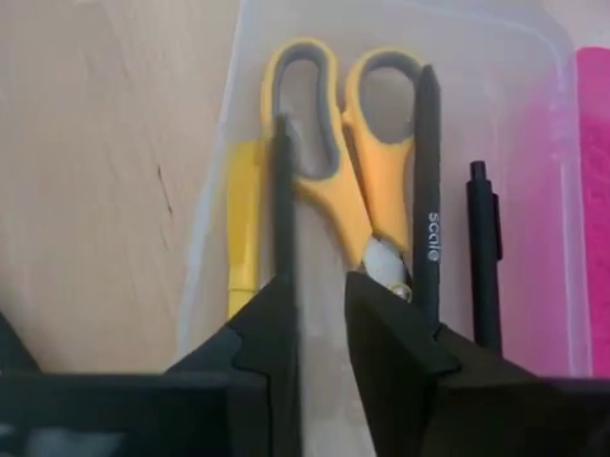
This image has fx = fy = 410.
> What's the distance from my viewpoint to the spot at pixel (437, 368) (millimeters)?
62 mm
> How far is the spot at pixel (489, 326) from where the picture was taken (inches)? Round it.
6 in
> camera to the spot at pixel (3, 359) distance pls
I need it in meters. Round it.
0.13 m
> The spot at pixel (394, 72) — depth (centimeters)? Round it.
18 cm
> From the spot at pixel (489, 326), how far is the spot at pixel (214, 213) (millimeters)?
115 mm
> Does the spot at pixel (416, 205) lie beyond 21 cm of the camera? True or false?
False
